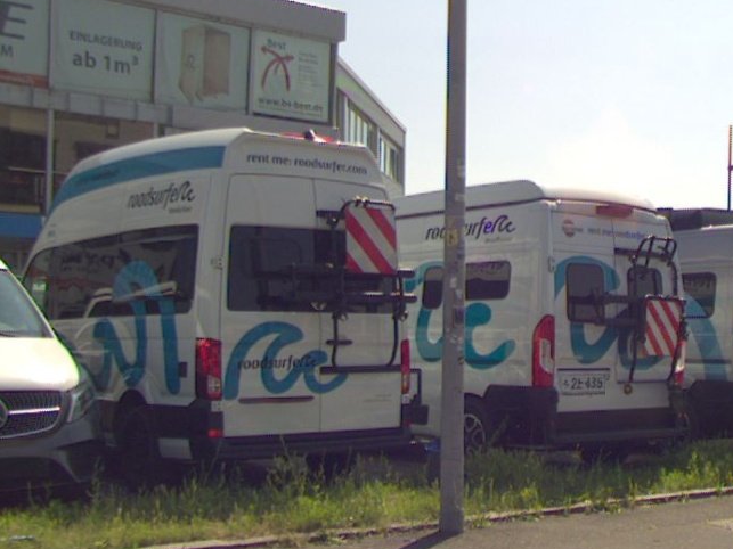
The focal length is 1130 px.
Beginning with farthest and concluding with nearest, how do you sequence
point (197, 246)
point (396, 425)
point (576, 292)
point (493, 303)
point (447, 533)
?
point (576, 292) → point (493, 303) → point (396, 425) → point (197, 246) → point (447, 533)

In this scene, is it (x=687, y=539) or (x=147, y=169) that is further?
(x=147, y=169)

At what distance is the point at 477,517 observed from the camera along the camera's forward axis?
26.0 ft

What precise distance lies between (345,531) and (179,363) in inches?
85.1

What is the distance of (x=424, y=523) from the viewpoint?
762 centimetres

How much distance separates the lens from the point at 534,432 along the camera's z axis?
31.6 ft

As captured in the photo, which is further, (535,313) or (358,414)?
(535,313)

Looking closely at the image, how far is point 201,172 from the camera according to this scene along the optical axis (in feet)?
29.1

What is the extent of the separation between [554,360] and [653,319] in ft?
4.14

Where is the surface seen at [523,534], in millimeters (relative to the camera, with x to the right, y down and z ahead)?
(1058, 1679, 7445)

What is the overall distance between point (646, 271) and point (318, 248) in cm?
318

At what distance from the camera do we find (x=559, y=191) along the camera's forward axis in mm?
10048

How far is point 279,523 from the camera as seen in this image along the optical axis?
23.9 feet

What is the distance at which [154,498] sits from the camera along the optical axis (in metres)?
7.60

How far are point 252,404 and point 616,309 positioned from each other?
3.62 meters

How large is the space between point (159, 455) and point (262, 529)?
2.14 meters

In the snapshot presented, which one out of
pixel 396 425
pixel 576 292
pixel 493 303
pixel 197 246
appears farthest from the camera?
pixel 576 292

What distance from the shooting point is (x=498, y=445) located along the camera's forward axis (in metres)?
9.91

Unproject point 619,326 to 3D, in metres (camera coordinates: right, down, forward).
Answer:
(2.36, 0.47, 10.38)

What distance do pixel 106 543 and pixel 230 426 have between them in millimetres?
2024

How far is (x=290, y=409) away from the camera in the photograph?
8714 mm

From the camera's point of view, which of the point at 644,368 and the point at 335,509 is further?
the point at 644,368

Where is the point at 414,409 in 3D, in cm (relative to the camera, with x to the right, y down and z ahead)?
(41, 108, 935)
